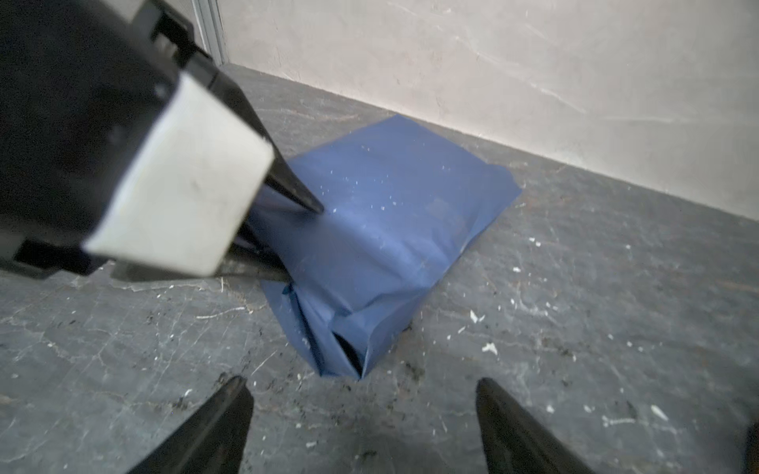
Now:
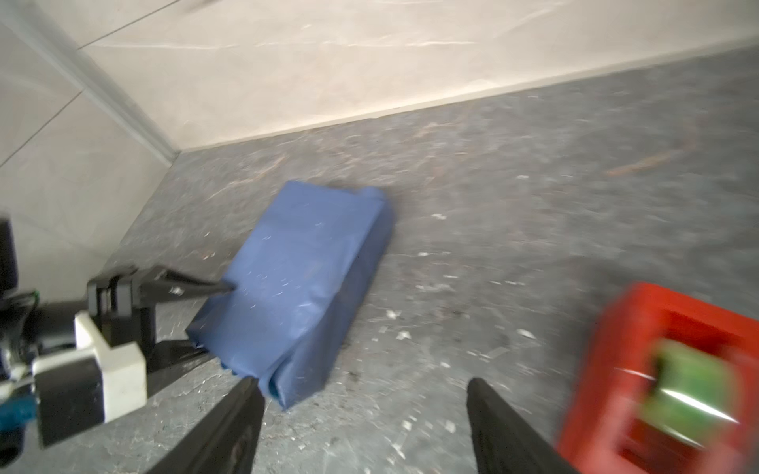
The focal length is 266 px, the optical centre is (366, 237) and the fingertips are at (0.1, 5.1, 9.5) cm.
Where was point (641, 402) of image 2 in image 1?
out of view
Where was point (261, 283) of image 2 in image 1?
[349, 187]
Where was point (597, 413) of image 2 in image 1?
out of view
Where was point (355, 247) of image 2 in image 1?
[488, 214]
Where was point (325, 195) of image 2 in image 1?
[442, 145]
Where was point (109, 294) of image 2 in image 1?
[177, 50]
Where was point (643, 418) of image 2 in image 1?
out of view
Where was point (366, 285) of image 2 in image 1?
[449, 267]
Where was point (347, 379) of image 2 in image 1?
[402, 371]
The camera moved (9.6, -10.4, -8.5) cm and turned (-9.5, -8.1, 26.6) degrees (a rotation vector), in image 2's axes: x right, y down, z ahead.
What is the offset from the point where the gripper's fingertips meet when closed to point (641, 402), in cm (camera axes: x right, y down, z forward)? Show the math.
In image 1: out of view, so can't triangulate
Estimated depth ≈ 15.9 cm
Right of the camera ≈ 16.5 cm
Down from the camera ≈ 9.2 cm
From the fingertips = (right, down, depth) − fingertips = (16.5, 9.2, 15.9) − (0.1, 5.1, 9.5) = (16.4, 4.1, 6.4) cm
Between the fingers? no
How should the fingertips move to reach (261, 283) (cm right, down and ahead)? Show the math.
In image 1: (349, 187)
Lens distortion: small
Corrected for the turn = (349, 187) rotated by (9.5, 8.1, -26.6) degrees = (354, 146)
Parallax in y = 146 − 283 = -137 px
Pixels from centre = 146 − 237 = -91 px
Depth = (focal length × move down − pixels from centre × move ahead) ÷ parallax = (266 × (-10.4) − (-91) × (-8.5)) ÷ (-137) = (-2766.4 − 773.5) ÷ (-137) = -3539.9 ÷ (-137) = 25.8 cm
Right of the camera ≈ -10.2 cm
Down from the camera ≈ 4.1 cm
From the fingertips = (right, down, depth) − fingertips = (-10.2, 4.1, 25.8) − (0.1, 5.1, 9.5) = (-10.3, -1.0, 16.3) cm
Between the fingers? no
